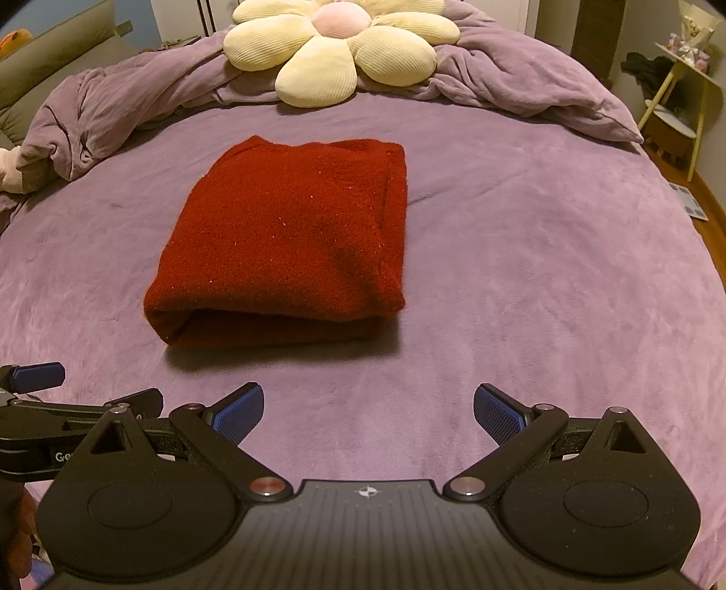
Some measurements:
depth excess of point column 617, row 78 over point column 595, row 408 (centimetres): 123.7
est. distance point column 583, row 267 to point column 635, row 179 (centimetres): 30.3
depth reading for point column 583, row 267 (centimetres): 32.7
